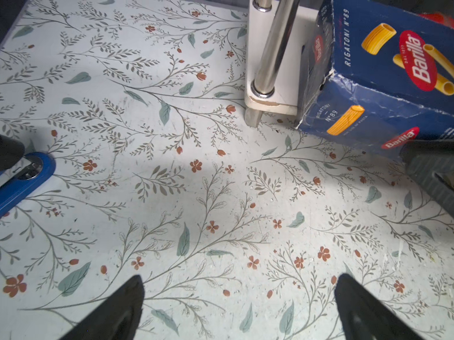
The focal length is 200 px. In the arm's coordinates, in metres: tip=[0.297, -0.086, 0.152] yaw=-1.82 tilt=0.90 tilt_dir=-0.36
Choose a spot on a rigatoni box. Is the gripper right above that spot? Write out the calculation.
Rigatoni box: pixel (413, 75)
Spot straight below the gripper: (219, 277)
Gap right in the image ≈ 0.171 m
Gap up in the image ≈ 0.165 m
Image right, in the arm's axes = (cos(yaw), sin(yaw)) = (cos(-1.82), sin(-1.82)) = (-0.247, -0.969)
Image up, in the arm's axes = (-sin(yaw), cos(yaw)) = (0.969, -0.247)
Move = gap right × image right + gap up × image up = 0.171 × (-0.247, -0.969) + 0.165 × (0.969, -0.247) = (0.118, -0.206) m
Target = tip + move = (0.297, -0.086) + (0.118, -0.206) = (0.415, -0.292) m
Distance to move = √(0.118² + (-0.206)²) = 0.237 m
Lined up (within 0.02 m)? 0.237 ≥ 0.02, so no
